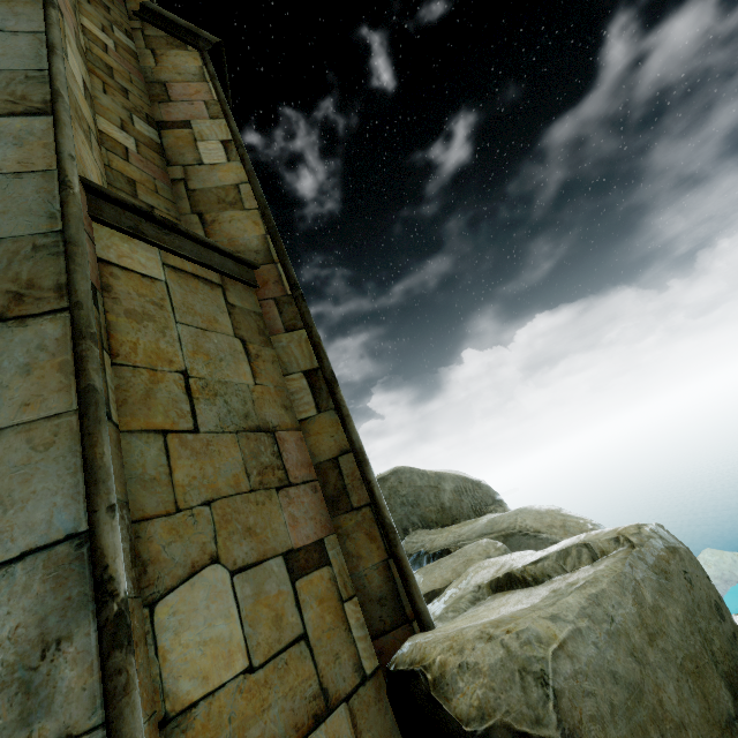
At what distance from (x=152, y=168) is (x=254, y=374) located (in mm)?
2761

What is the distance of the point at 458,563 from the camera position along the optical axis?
5.96m

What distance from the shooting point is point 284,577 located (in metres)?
2.20

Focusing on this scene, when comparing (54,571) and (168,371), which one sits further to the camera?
(168,371)

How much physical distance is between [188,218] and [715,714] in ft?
18.0

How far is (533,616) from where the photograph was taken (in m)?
2.04

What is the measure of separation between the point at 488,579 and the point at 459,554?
357 cm

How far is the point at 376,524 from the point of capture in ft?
9.22

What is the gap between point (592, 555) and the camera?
8.77 ft

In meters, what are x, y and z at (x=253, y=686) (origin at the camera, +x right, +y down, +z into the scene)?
(-0.55, 1.51, 1.75)

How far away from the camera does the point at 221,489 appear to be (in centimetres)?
217

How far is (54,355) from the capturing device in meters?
1.73

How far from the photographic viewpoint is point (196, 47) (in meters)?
5.36

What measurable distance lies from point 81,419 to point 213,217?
302 centimetres

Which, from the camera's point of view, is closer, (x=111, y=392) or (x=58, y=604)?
(x=58, y=604)

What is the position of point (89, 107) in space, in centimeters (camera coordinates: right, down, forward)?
(-259, -242, 342)

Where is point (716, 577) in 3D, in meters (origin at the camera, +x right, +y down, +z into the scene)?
(49.02, 29.35, 52.03)

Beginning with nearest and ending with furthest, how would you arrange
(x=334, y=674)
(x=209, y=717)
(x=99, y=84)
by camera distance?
(x=209, y=717) < (x=334, y=674) < (x=99, y=84)

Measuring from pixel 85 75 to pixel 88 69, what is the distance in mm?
355

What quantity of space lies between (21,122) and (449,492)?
10753 mm

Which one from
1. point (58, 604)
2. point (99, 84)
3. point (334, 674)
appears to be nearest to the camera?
point (58, 604)

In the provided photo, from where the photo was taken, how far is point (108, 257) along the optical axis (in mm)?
2412
